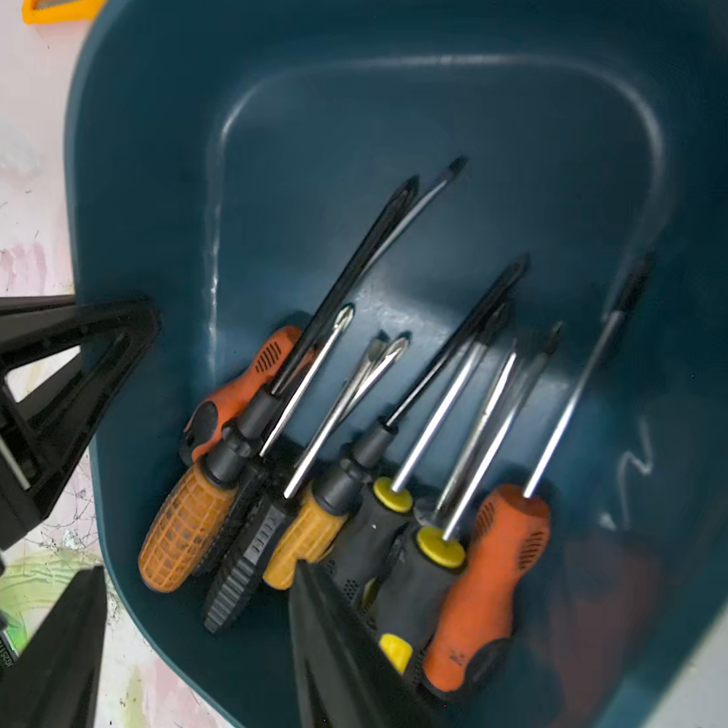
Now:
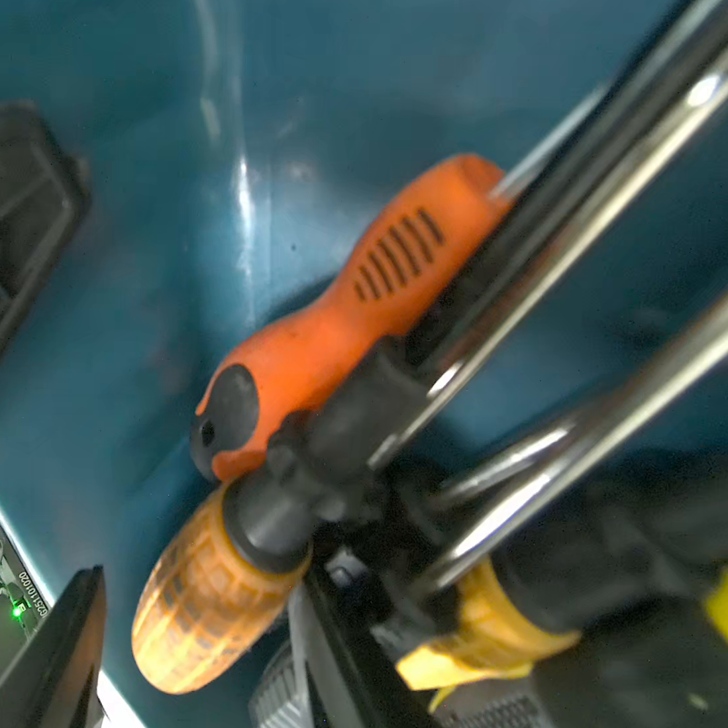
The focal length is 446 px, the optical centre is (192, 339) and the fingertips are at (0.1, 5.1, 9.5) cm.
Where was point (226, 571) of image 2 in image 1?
[201, 489]
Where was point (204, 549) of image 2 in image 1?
[190, 482]
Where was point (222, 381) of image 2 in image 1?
[201, 410]
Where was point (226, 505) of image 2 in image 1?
[201, 461]
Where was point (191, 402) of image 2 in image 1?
[180, 427]
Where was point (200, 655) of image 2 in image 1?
[183, 544]
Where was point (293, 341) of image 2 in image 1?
[233, 389]
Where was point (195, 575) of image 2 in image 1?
[185, 498]
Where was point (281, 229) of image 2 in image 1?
[229, 343]
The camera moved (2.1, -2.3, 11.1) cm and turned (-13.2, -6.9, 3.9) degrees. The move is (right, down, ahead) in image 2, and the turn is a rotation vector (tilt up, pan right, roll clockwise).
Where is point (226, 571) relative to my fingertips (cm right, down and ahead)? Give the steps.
Same point in image 1: (201, 489)
Lens distortion: small
Without the rotation = (201, 489) rotated by (13.2, 6.9, -3.9) degrees = (260, 379)
Shift in y = 379 - 571 = -192 px
Pixels from centre = 379 - 339 = 40 px
Depth = (focal length * move down - pixels from centre * move ahead) / shift = (446 * (-2.3) - 40 * 11.1) / (-192) = (-1025.8 - 444) / (-192) = -1469.8 / (-192) = 7.7 cm
Right of the camera: about 0.6 cm
Down from the camera: about 3.7 cm
From the fingertips = (right, down, depth) - fingertips = (0.6, 3.7, 7.7) - (0.1, 5.1, 9.5) = (0.5, -1.4, -1.8) cm
Between the fingers? no
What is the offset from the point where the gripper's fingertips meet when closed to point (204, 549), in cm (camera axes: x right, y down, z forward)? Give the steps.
Same point in image 1: (190, 482)
Lens distortion: small
Without the rotation = (190, 482) rotated by (13.2, 6.9, -3.9) degrees = (249, 373)
Shift in y = 373 - 549 = -176 px
Pixels from centre = 373 - 339 = 34 px
Depth = (focal length * move down - pixels from centre * move ahead) / shift = (446 * (-2.3) - 34 * 11.1) / (-176) = (-1025.8 - 377.4) / (-176) = -1403.2 / (-176) = 8.0 cm
Right of the camera: about 0.2 cm
Down from the camera: about 3.5 cm
From the fingertips = (right, down, depth) - fingertips = (0.2, 3.5, 8.0) - (0.1, 5.1, 9.5) = (0.1, -1.6, -1.5) cm
Between the fingers? no
